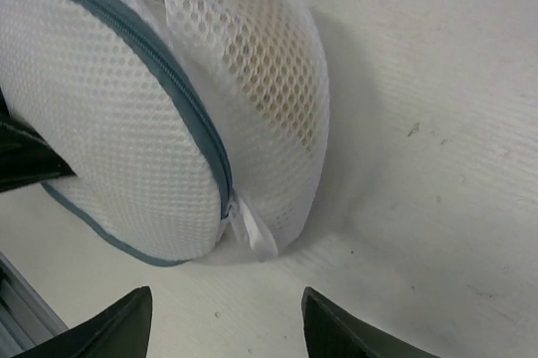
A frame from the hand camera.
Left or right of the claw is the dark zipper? left
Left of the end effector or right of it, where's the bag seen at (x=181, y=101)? left
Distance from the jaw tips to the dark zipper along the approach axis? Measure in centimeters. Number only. 7.5
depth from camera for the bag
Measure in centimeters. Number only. 14.8
